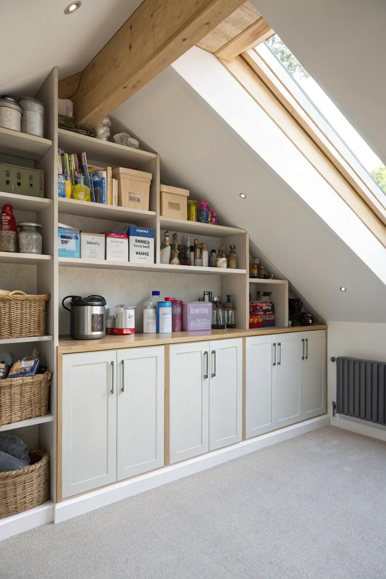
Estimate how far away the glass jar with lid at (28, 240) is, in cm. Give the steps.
Opposite edges: (29, 222), (29, 254)
Real size ≈ 18.7 cm
Size in pixels = 254 - 222 = 32 px
Focal length ≈ 380 px
Distance = focal length · real size / size in pixels = 380 · 18.7 / 32 = 222.1 cm
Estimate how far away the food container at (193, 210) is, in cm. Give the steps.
Opposite edges: (192, 200), (192, 221)
Real size ≈ 17.5 cm
Size in pixels = 221 - 200 = 21 px
Distance = focal length · real size / size in pixels = 380 · 17.5 / 21 = 316.7 cm
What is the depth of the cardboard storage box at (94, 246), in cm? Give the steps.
Opposite edges: (92, 233), (92, 260)
Real size ≈ 17.8 cm
Size in pixels = 260 - 233 = 27 px
Distance = focal length · real size / size in pixels = 380 · 17.8 / 27 = 250.5 cm
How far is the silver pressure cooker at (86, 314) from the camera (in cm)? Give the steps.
Opposite edges: (83, 297), (83, 340)
Real size ≈ 28.2 cm
Size in pixels = 340 - 297 = 43 px
Distance = focal length · real size / size in pixels = 380 · 28.2 / 43 = 249.2 cm
